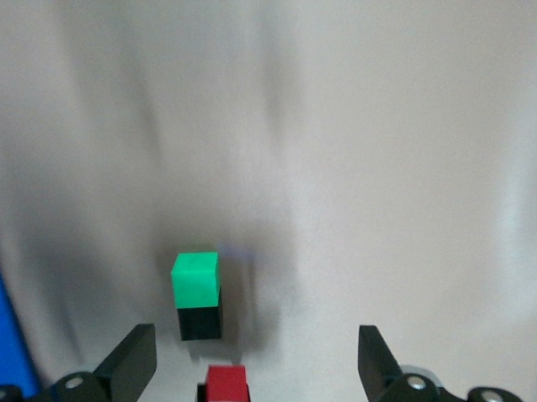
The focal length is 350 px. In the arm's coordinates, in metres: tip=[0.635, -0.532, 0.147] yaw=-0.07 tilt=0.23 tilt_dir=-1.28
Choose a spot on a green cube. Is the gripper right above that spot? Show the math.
Green cube: at (194, 270)
Where the gripper would land: (254, 243)
Offset right in the picture: about -0.044 m
Offset up in the picture: about -0.002 m
Picture right, in the arm's axes = (cos(yaw), sin(yaw)) = (cos(-0.07), sin(-0.07)) = (0.998, -0.070)
Picture up, in the arm's axes = (-sin(yaw), cos(yaw)) = (0.070, 0.998)
Move = offset right * picture right + offset up * picture up = -0.044 * (0.998, -0.070) + (-0.002) * (0.070, 0.998) = (-0.044, 0.001) m
Target = tip + move = (0.635, -0.532) + (-0.044, 0.001) = (0.591, -0.531) m
Distance to move = sqrt((-0.044)^2 + 0.001^2) = 0.044 m
Lined up (within 0.02 m)? 0.044 >= 0.02, so no
